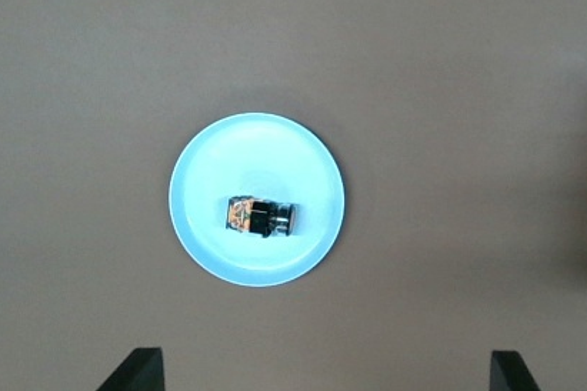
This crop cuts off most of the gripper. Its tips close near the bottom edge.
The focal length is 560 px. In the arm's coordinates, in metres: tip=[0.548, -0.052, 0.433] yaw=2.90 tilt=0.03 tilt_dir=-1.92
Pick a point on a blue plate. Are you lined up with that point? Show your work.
Blue plate: pixel (260, 154)
Where the gripper would land: (351, 206)
Error right in the picture ≈ -0.096 m
Error up in the picture ≈ 0.059 m
Picture right, in the arm's axes = (cos(yaw), sin(yaw)) = (cos(2.90), sin(2.90)) = (-0.971, 0.239)
Picture up, in the arm's axes = (-sin(yaw), cos(yaw)) = (-0.239, -0.971)
Move = error right × picture right + error up × picture up = -0.096 × (-0.971, 0.239) + 0.059 × (-0.239, -0.971) = (0.079, -0.080) m
New position = tip + move = (0.548, -0.052) + (0.079, -0.080) = (0.627, -0.132) m
Length of the move = √(0.079² + (-0.080)²) = 0.112 m
Lined up (within 0.02 m)? 0.112 ≥ 0.02, so no
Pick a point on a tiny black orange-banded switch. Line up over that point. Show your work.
Tiny black orange-banded switch: pixel (260, 216)
Where the gripper would land: (351, 206)
Error right in the picture ≈ -0.093 m
Error up in the picture ≈ -0.004 m
Picture right, in the arm's axes = (cos(yaw), sin(yaw)) = (cos(2.90), sin(2.90)) = (-0.971, 0.239)
Picture up, in the arm's axes = (-sin(yaw), cos(yaw)) = (-0.239, -0.971)
Move = error right × picture right + error up × picture up = -0.093 × (-0.971, 0.239) + (-0.004) × (-0.239, -0.971) = (0.091, -0.018) m
New position = tip + move = (0.548, -0.052) + (0.091, -0.018) = (0.639, -0.070) m
Length of the move = √(0.091² + (-0.018)²) = 0.093 m
Already lined up (within 0.02 m)? 0.093 ≥ 0.02, so no
